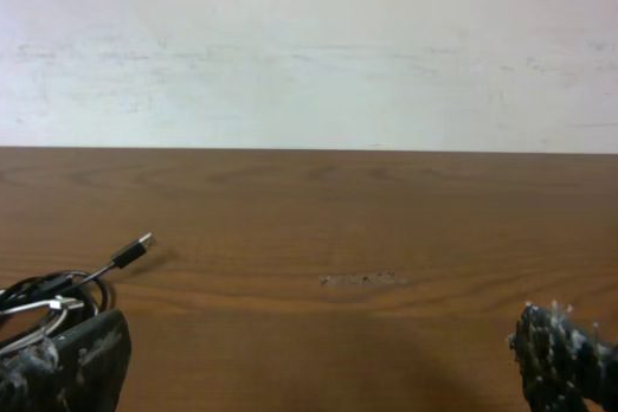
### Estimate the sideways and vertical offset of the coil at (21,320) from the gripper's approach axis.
24.1 centimeters to the left; 13.9 centimeters down

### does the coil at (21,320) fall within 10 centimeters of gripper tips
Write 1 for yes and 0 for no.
0

